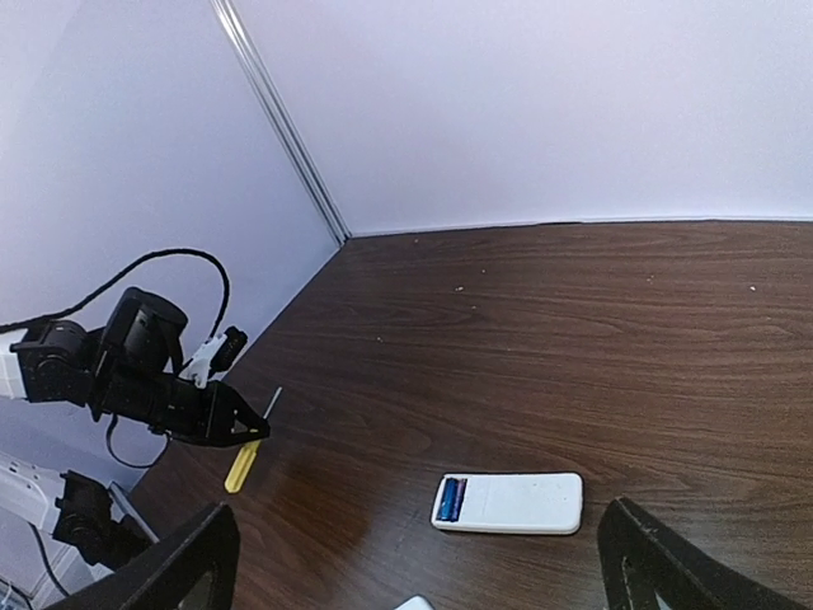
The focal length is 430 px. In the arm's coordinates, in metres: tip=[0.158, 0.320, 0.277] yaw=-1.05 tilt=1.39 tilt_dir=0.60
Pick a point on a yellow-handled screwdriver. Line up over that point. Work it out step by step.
Yellow-handled screwdriver: pixel (244, 460)
Spot straight below the gripper: below the picture
Offset right in the picture ≈ -0.319 m
Offset up in the picture ≈ 0.231 m
Picture right, in the arm's axes = (cos(yaw), sin(yaw)) = (cos(-1.05), sin(-1.05)) = (0.498, -0.867)
Picture up, in the arm's axes = (-sin(yaw), cos(yaw)) = (0.867, 0.498)
Move = offset right · picture right + offset up · picture up = -0.319 · (0.498, -0.867) + 0.231 · (0.867, 0.498) = (0.041, 0.392) m
Target = tip + move = (0.158, 0.320) + (0.041, 0.392) = (0.199, 0.712) m
Distance to move = √(0.041² + 0.392²) = 0.394 m
Lined up to begin with (within 0.02 m)? 0.394 ≥ 0.02, so no
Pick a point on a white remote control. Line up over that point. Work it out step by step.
White remote control: pixel (473, 502)
Spot straight below the gripper: below the picture
Offset right in the picture ≈ -0.055 m
Offset up in the picture ≈ 0.143 m
Picture right, in the arm's axes = (cos(yaw), sin(yaw)) = (cos(-1.05), sin(-1.05)) = (0.498, -0.867)
Picture up, in the arm's axes = (-sin(yaw), cos(yaw)) = (0.867, 0.498)
Move = offset right · picture right + offset up · picture up = -0.055 · (0.498, -0.867) + 0.143 · (0.867, 0.498) = (0.097, 0.119) m
Target = tip + move = (0.158, 0.320) + (0.097, 0.119) = (0.255, 0.439) m
Distance to move = √(0.097² + 0.119²) = 0.154 m
Lined up to begin with (within 0.02 m)? 0.154 ≥ 0.02, so no
